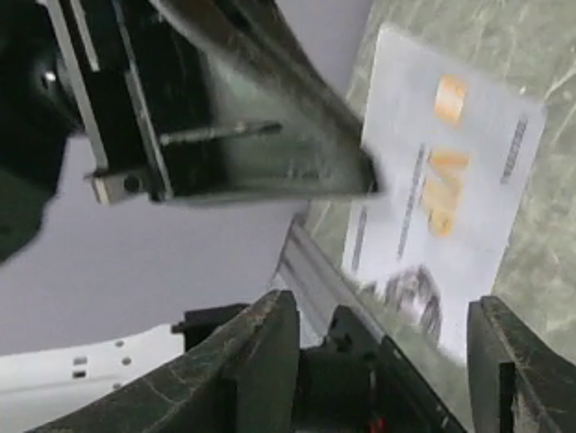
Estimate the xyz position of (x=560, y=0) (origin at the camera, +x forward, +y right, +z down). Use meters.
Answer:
(0.440, 0.172, -0.137)

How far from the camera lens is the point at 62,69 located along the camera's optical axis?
289 mm

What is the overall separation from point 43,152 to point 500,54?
12.21 inches

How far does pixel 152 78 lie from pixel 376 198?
0.089 m

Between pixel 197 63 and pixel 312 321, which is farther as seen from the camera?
pixel 312 321

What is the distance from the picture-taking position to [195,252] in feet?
2.657

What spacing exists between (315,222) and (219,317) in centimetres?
27.0

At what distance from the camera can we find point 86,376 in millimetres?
489

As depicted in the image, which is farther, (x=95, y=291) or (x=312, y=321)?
(x=95, y=291)

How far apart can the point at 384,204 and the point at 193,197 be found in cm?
7.4

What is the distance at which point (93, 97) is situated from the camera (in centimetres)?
25.7

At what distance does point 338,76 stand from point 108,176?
0.542 m

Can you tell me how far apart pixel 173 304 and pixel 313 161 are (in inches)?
24.68

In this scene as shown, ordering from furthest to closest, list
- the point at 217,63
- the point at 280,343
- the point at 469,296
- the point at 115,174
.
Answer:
the point at 115,174, the point at 217,63, the point at 469,296, the point at 280,343

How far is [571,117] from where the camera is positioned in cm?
40.8

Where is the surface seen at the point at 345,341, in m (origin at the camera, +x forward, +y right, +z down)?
(0.616, 0.049, 0.106)

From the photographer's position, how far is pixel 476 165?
180 millimetres

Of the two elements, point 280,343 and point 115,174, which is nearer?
point 280,343

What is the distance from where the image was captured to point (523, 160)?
0.556ft

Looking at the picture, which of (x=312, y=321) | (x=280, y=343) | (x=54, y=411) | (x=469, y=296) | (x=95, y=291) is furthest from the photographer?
(x=95, y=291)

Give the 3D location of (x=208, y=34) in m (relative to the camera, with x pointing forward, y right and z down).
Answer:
(0.229, -0.023, -0.056)

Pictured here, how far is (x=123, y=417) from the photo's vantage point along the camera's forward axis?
0.291ft

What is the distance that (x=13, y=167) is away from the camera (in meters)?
0.328
